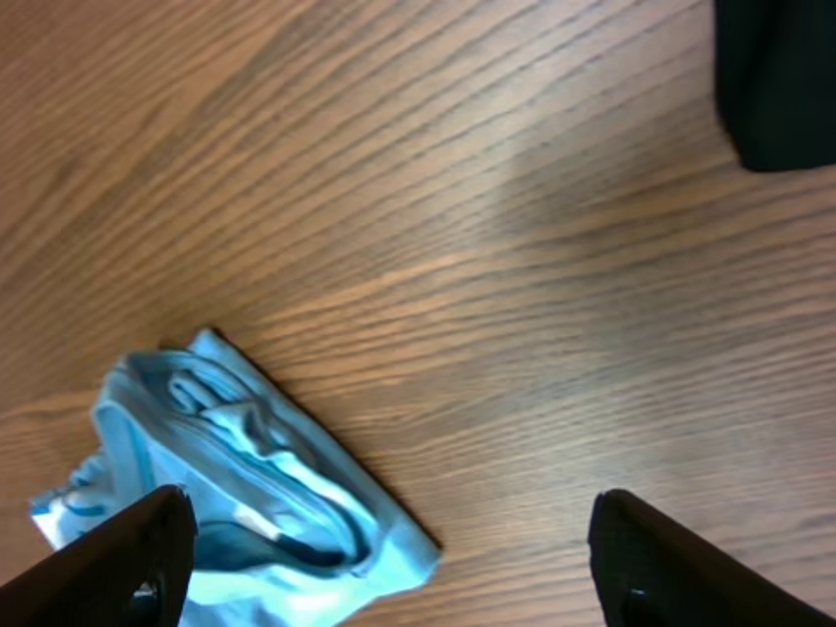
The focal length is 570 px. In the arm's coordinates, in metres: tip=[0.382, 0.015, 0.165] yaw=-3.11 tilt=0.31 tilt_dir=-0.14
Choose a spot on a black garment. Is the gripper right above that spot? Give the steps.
Black garment: at (835, 67)
Spot straight below the gripper: (509, 252)
Offset right in the picture ≈ 0.097 m
Offset up in the picture ≈ 0.075 m
Picture right, in the arm's axes = (cos(yaw), sin(yaw)) = (cos(-3.11), sin(-3.11)) = (-1.000, -0.032)
Picture up, in the arm's axes = (-sin(yaw), cos(yaw)) = (0.032, -1.000)
Move = offset right · picture right + offset up · picture up = 0.097 · (-1.000, -0.032) + 0.075 · (0.032, -1.000) = (-0.095, -0.078) m
Goal = tip + move = (0.382, 0.015) + (-0.095, -0.078) = (0.287, -0.063) m
Length of the move = √((-0.095)² + (-0.078)²) = 0.123 m
Lined up (within 0.02 m)? 0.123 ≥ 0.02, so no
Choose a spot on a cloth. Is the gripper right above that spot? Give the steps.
Cloth: at (312, 547)
Spot straight below the gripper: (509, 252)
Offset right in the picture ≈ -0.084 m
Offset up in the picture ≈ -0.157 m
Picture right, in the arm's axes = (cos(yaw), sin(yaw)) = (cos(-3.11), sin(-3.11)) = (-1.000, -0.032)
Picture up, in the arm's axes = (-sin(yaw), cos(yaw)) = (0.032, -1.000)
Move = offset right · picture right + offset up · picture up = -0.084 · (-1.000, -0.032) + (-0.157) · (0.032, -1.000) = (0.079, 0.160) m
Goal = tip + move = (0.382, 0.015) + (0.079, 0.160) = (0.461, 0.175) m
Length of the move = √(0.079² + 0.160²) = 0.178 m
Lined up (within 0.02 m)? 0.178 ≥ 0.02, so no
